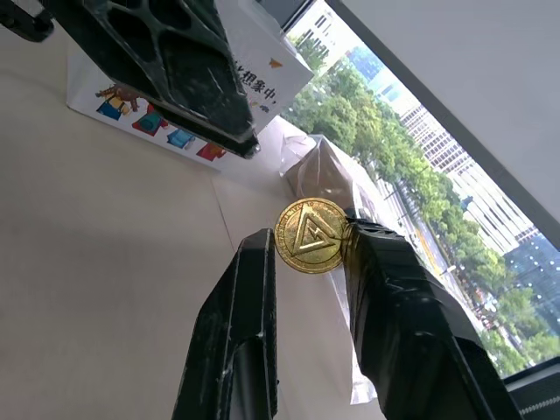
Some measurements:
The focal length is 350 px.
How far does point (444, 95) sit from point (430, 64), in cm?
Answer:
around 7.1 cm
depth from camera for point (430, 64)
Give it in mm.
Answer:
around 660 mm
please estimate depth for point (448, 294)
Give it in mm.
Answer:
around 65 mm
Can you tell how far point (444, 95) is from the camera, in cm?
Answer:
around 64.2 cm
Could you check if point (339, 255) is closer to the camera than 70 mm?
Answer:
no
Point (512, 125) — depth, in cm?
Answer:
around 57.7 cm
